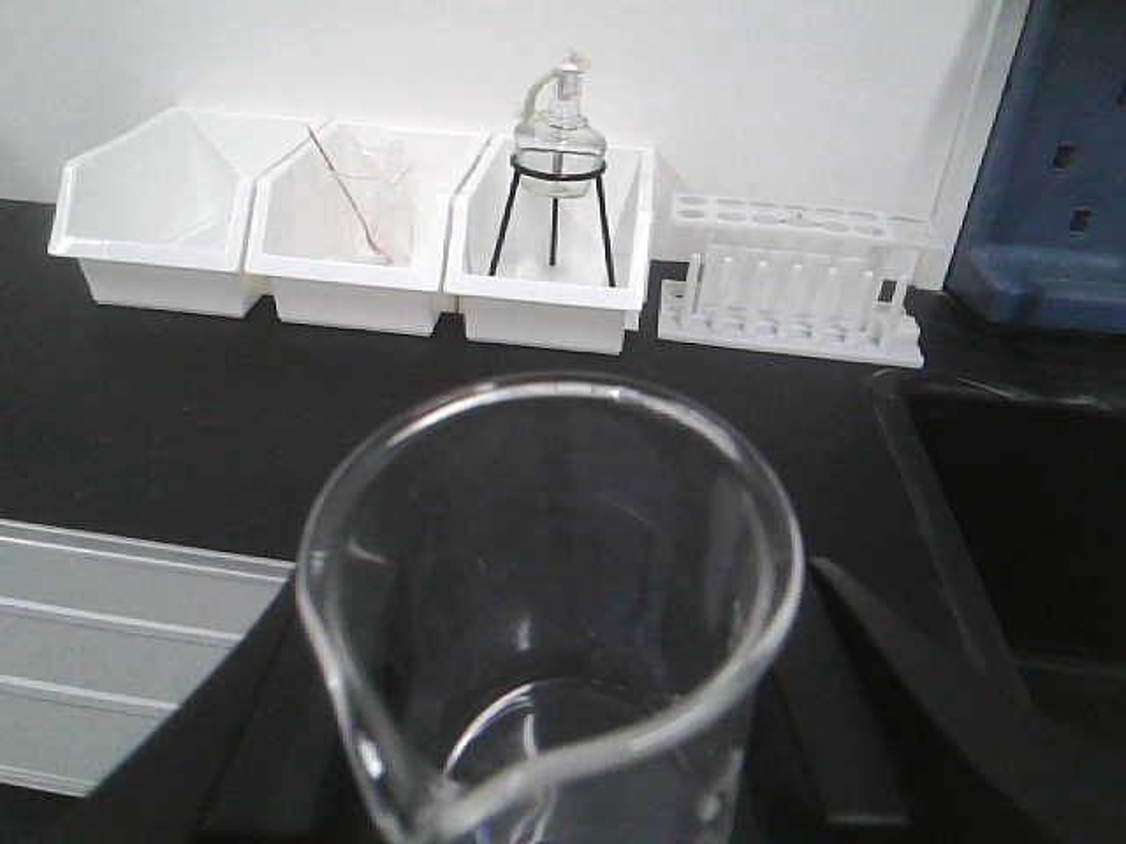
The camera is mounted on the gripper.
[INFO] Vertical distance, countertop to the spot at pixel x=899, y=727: 11 inches
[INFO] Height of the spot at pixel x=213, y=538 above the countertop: 0 inches
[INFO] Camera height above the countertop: 14 inches
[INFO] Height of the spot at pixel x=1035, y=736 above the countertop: 11 inches
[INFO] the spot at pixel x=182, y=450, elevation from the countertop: 0 inches
